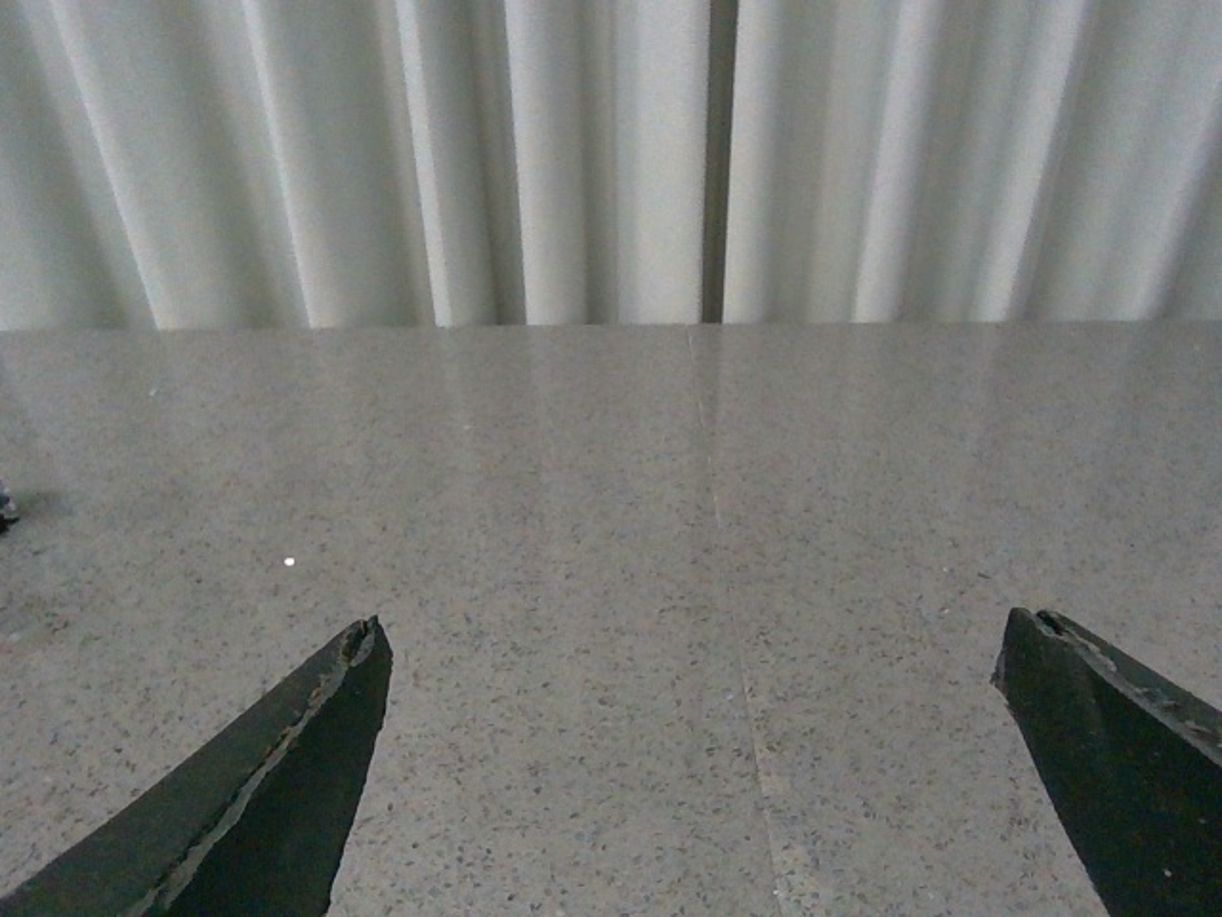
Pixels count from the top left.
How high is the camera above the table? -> 23.2cm
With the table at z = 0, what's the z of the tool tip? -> 16.3cm
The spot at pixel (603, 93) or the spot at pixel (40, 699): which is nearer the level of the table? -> the spot at pixel (40, 699)
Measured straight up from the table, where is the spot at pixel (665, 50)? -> 22.2cm
